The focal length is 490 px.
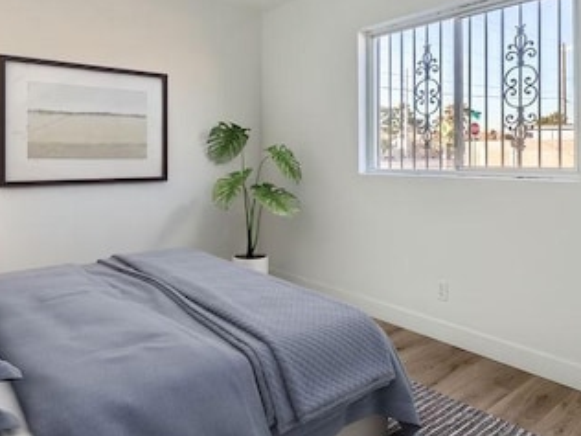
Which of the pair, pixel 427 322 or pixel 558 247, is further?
pixel 427 322

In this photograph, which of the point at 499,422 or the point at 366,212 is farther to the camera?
the point at 366,212

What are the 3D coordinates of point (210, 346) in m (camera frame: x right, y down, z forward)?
(-0.23, 0.37, 1.55)

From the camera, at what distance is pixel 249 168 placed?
14.3 ft

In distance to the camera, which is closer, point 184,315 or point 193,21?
point 184,315

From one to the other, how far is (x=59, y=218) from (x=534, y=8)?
128 inches

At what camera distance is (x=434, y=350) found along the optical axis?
2.92 meters

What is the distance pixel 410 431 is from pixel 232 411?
86 centimetres

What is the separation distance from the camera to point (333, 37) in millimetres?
3520

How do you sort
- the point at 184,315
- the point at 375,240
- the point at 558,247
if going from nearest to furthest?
the point at 184,315 < the point at 558,247 < the point at 375,240

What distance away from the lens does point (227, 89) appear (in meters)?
4.13

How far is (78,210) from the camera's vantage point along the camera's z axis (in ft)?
11.7

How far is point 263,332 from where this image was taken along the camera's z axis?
1.63 metres

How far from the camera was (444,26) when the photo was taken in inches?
114

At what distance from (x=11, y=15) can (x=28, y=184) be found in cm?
110

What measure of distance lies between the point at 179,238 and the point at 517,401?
2.68 metres

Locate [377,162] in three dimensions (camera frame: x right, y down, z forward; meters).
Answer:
(0.64, -0.41, 3.48)

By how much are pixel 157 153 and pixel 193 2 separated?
126 cm

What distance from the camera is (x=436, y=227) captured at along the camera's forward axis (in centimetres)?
296

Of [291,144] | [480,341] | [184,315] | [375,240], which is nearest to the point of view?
[184,315]

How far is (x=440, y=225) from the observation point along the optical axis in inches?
116

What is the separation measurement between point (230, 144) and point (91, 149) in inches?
39.8

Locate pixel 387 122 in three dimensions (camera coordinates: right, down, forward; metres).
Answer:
(0.70, -0.69, 3.37)
